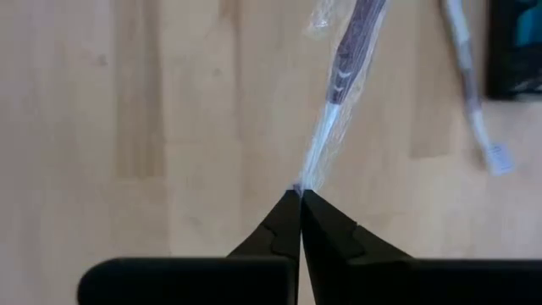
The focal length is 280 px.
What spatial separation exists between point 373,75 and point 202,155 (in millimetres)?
140

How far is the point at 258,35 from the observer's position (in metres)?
0.173

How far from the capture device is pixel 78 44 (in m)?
0.142

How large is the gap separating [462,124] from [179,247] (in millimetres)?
262

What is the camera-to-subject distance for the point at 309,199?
9.3 centimetres

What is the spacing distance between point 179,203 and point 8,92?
0.103 metres

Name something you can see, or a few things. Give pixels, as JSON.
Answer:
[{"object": "wrapped toothbrush", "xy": [349, 52]}]

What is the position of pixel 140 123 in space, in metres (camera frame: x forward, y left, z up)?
(0.158, 0.077, 0.018)

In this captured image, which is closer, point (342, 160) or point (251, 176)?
point (251, 176)

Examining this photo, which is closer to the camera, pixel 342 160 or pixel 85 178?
pixel 85 178

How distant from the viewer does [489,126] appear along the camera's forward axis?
26.1 centimetres

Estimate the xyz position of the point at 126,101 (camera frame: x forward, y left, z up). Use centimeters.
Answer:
(15.4, 8.3, 3.0)

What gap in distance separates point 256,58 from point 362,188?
0.429ft

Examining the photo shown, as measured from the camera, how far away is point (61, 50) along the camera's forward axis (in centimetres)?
14.0

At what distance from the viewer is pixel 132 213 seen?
0.537 ft

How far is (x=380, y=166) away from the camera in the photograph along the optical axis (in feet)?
0.733

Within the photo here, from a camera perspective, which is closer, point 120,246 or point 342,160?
point 120,246

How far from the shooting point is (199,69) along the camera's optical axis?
0.164 meters
